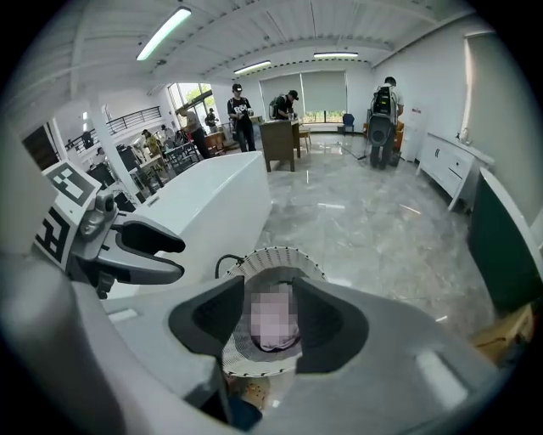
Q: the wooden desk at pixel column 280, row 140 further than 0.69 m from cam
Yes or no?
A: yes
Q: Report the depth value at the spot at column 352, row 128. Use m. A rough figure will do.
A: Approximately 3.7 m.
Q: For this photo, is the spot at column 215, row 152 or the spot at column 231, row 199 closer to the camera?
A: The spot at column 231, row 199 is closer to the camera.
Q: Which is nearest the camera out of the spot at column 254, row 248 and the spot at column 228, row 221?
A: Closer: the spot at column 228, row 221
